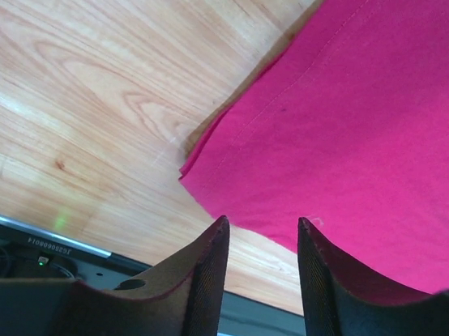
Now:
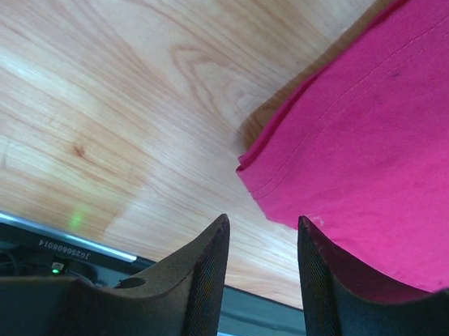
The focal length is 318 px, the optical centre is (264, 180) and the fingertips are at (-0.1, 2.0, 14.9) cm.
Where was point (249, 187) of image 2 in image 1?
[190, 191]
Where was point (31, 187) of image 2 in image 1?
[22, 193]
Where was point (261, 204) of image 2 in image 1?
[203, 205]
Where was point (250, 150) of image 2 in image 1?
[186, 164]
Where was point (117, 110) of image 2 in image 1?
[87, 135]
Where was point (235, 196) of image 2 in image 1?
[184, 199]
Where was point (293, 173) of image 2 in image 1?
[223, 181]
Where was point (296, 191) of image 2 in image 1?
[228, 195]
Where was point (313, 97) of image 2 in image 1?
[227, 125]
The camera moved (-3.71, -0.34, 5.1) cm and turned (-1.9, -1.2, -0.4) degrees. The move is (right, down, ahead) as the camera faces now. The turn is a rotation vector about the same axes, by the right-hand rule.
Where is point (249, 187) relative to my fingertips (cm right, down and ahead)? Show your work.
Same point in image 1: (190, 191)
Lens distortion: small
With the camera's turn undone = (190, 191) rotated by (1.9, 1.2, 0.4) degrees = (197, 180)
Parallax in x = 197 - 249 = -52 px
Pixels from centre = 197 - 264 = -67 px
Depth = (focal length · move right - pixels from centre · move ahead) / parallax = (318 · (-3.71) - (-67) · 5.1) / (-52) = (-1179.78 - (-341.7)) / (-52) = -838.08 / (-52) = 16.1 cm
Right of the camera = (x - centre x) · depth / focal length = (249 - 264) · 16.1 / 318 = -0.8 cm
Down from the camera = (y - centre y) · depth / focal length = (187 - 180) · 16.1 / 318 = 0.4 cm
Offset = (right, down, depth) - fingertips = (-0.8, 0.4, 16.1) - (-0.1, 2.0, 14.9) = (-0.7, -1.6, 1.2) cm
If I closed now, would that point be between the fingertips? no
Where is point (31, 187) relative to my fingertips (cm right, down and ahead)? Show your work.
Same point in image 1: (22, 193)
Lens distortion: small
With the camera's turn undone = (22, 193) rotated by (1.9, 1.2, 0.4) degrees = (32, 181)
Parallax in y = 181 - 187 = -6 px, too small to triangulate
Depth ≈ 17.9 cm
Right of the camera ≈ -13.4 cm
Down from the camera ≈ 0.4 cm
Offset = (right, down, depth) - fingertips = (-13.4, 0.4, 17.9) - (-0.1, 2.0, 14.9) = (-13.3, -1.6, 3.0) cm
If I closed now, would that point be between the fingertips? no
